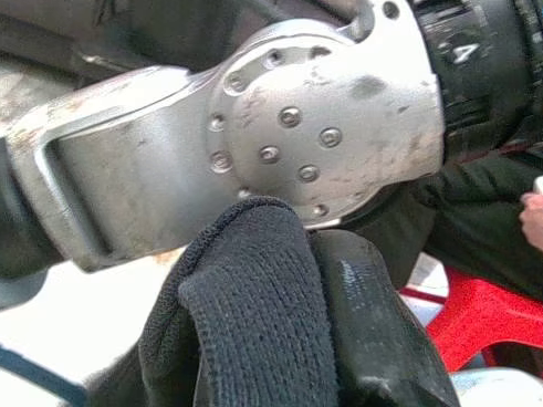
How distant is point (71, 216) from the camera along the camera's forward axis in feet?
0.41

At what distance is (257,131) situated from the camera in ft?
0.39

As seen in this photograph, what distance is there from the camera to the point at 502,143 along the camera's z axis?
0.13 metres

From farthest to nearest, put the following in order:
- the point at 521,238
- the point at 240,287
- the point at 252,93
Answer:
the point at 521,238 > the point at 252,93 > the point at 240,287

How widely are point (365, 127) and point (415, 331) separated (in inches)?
2.65

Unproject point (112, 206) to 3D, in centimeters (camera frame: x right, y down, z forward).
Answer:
(-4.6, 0.1, 13.0)

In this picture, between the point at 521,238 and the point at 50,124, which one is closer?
the point at 50,124

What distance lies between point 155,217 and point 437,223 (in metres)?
0.72

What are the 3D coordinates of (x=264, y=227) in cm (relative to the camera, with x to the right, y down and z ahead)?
(-0.1, 0.4, 7.3)

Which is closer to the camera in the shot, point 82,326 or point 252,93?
point 252,93

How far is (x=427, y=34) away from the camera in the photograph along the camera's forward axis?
11.6 cm

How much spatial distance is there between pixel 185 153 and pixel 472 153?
0.271 feet

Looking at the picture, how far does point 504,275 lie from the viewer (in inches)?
30.27

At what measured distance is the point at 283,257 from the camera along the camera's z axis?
0.218 ft

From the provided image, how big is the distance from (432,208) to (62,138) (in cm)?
70.4

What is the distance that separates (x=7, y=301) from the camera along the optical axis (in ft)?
0.46

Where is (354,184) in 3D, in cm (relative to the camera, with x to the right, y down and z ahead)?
(2.4, -0.5, 12.9)

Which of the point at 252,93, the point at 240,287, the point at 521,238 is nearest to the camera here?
the point at 240,287

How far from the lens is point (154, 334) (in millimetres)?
68

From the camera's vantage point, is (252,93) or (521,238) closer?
(252,93)

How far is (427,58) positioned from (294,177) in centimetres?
4.6

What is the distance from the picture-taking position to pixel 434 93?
11.7 centimetres
